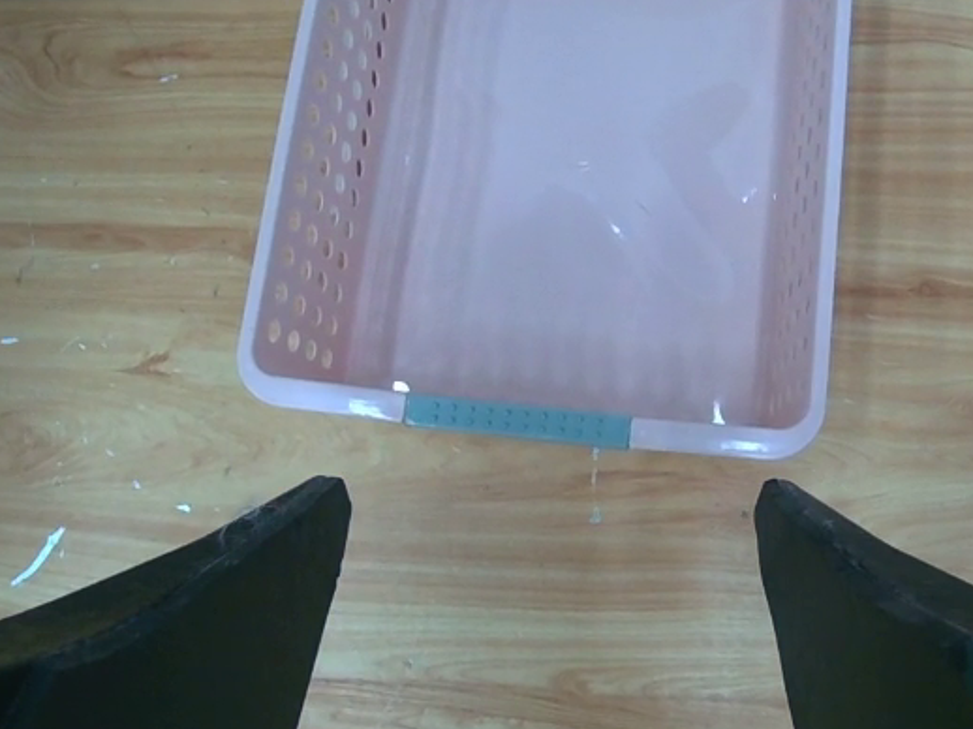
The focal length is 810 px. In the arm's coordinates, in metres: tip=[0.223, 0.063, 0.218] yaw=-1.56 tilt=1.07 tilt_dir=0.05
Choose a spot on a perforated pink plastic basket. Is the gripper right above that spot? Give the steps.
Perforated pink plastic basket: at (541, 269)
Where the gripper would land: (604, 531)
Offset right in the image ~ -0.029 m
Offset up in the image ~ 0.119 m
Image right, in the arm's axes = (cos(yaw), sin(yaw)) = (cos(-1.56), sin(-1.56)) = (0.011, -1.000)
Image up, in the arm's axes = (-sin(yaw), cos(yaw)) = (1.000, 0.011)
Move = offset right * image right + offset up * image up = -0.029 * (0.011, -1.000) + 0.119 * (1.000, 0.011) = (0.119, 0.030) m
New position = tip + move = (0.223, 0.063) + (0.119, 0.030) = (0.342, 0.093) m
Distance to move = sqrt(0.119**2 + 0.030**2) = 0.123 m
Lined up (within 0.02 m)? 0.123 >= 0.02, so no
